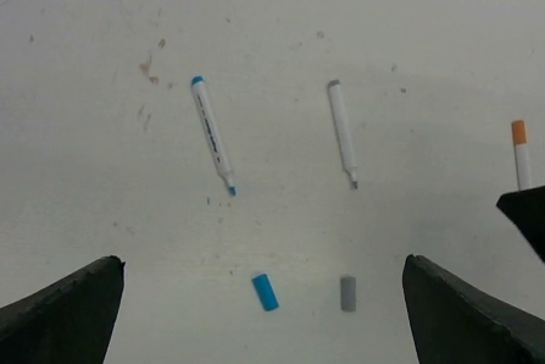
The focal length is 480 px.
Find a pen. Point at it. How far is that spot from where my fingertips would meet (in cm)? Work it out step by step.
Where the fingertips would meet: at (268, 263), depth ≈ 14.8 cm
Pen: at (223, 167), depth ≈ 41.5 cm
Forward = object depth - fingertip depth = 41.5 - 14.8 = 26.7 cm
Right of the fingertips ≈ -5.4 cm
Down from the fingertips ≈ -3.9 cm
Distance = sqrt(forward^2 + right^2 + down^2) = sqrt(26.7^2 + (-5.4)^2 + (-3.9)^2) = 27.5 cm
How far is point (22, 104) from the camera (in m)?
0.38
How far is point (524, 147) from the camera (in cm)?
55.4
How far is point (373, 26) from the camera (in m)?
0.53
